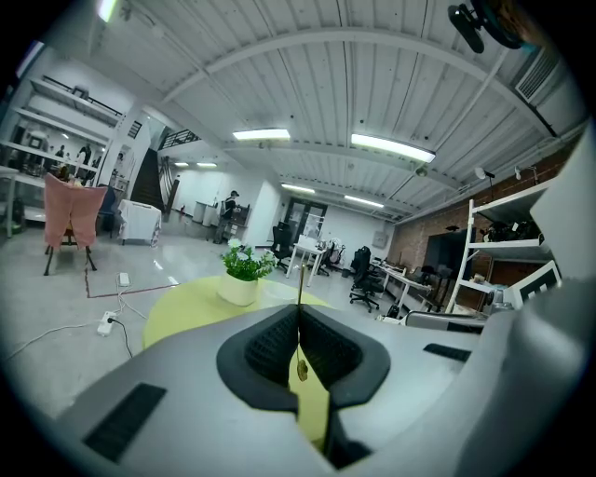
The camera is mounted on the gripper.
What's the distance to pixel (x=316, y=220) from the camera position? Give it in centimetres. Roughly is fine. About 533 cm.
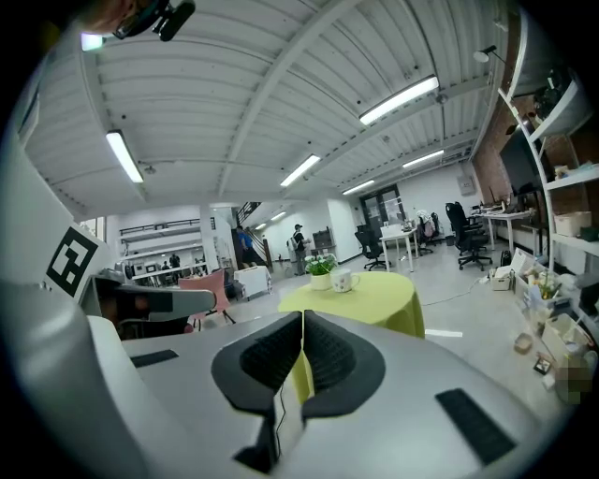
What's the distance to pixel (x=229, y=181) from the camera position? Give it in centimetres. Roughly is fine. About 348 cm.
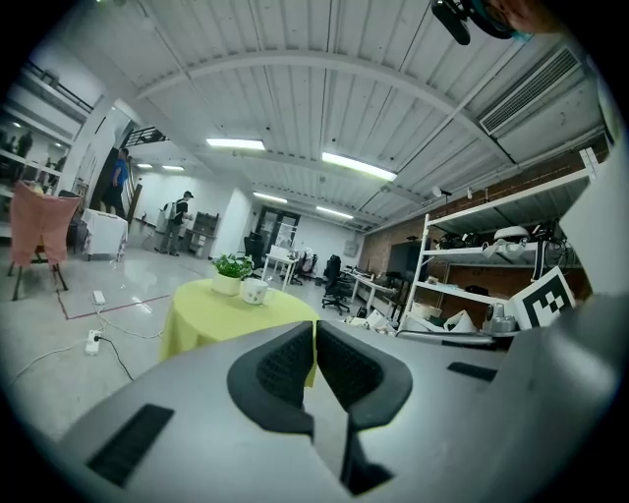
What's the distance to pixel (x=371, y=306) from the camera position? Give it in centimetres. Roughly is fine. About 415 cm.
